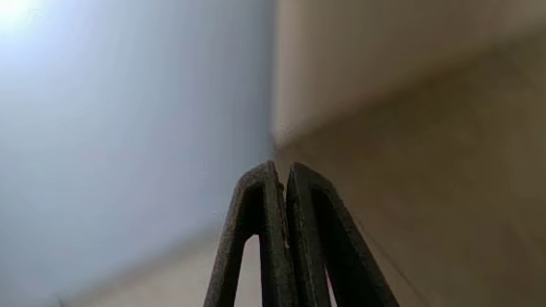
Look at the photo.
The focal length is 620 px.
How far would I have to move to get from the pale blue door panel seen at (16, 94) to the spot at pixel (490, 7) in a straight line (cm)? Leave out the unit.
104
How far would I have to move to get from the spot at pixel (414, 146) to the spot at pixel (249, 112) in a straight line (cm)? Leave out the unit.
51
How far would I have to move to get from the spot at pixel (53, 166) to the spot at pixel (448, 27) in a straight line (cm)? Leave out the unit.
89
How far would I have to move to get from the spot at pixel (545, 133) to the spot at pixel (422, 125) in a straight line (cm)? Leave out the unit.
27
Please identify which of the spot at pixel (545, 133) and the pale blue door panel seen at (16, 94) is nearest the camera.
pale blue door panel seen at (16, 94)
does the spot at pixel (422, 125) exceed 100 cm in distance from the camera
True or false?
True.
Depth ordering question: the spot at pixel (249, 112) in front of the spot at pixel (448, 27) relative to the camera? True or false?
True.
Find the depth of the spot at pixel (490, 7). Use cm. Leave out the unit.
142
